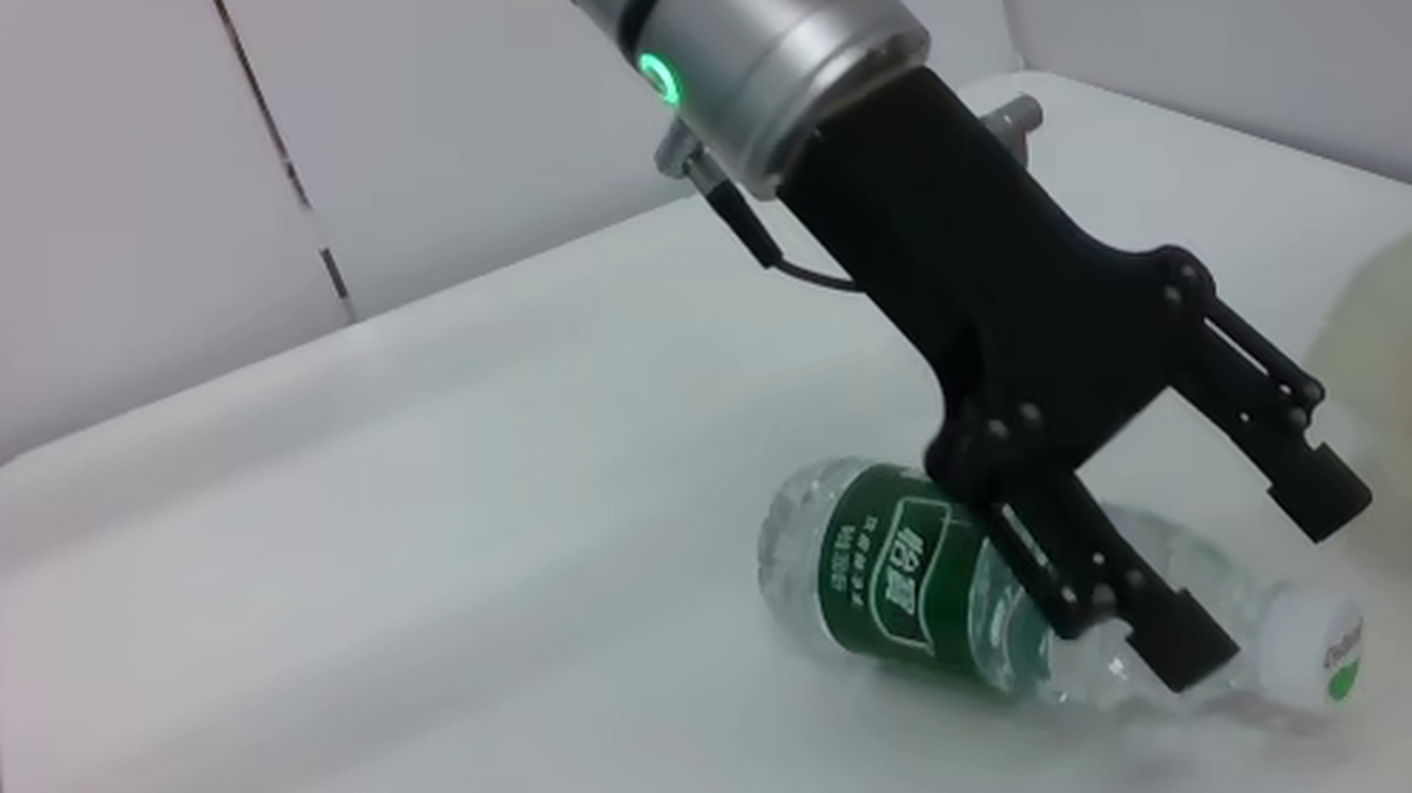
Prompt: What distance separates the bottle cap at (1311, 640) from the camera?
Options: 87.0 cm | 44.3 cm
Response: 44.3 cm

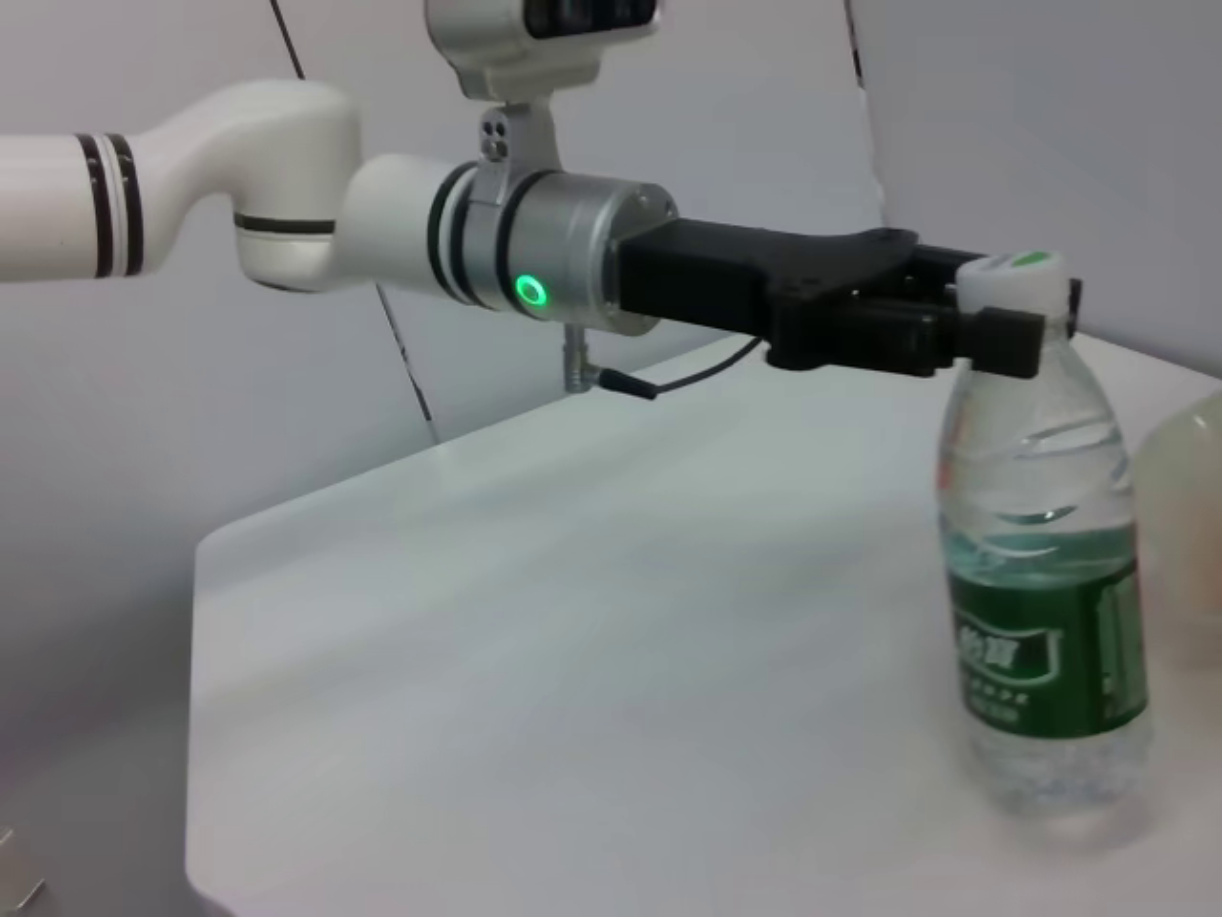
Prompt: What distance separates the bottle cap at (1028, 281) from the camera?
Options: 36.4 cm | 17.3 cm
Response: 36.4 cm

